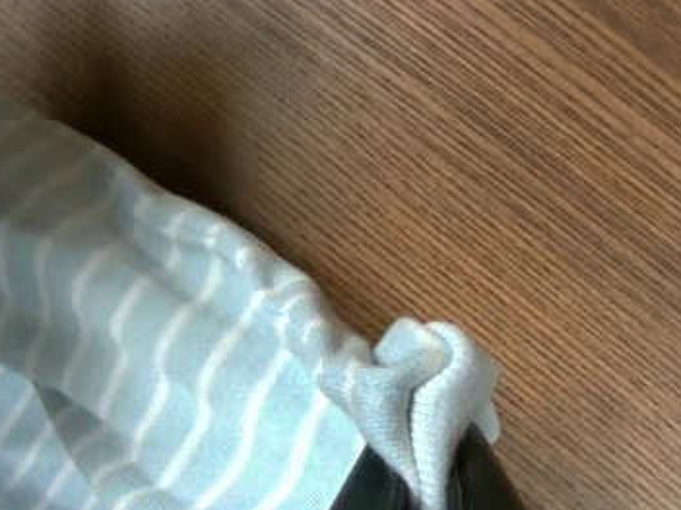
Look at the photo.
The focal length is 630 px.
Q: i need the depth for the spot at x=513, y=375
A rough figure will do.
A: Around 16 cm
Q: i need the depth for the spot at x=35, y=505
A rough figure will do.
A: Around 18 cm
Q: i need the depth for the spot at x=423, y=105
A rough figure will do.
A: Around 16 cm
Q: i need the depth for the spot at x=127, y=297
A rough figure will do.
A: Around 17 cm
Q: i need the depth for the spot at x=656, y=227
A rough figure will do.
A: Around 15 cm
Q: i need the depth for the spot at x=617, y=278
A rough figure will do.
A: Around 15 cm
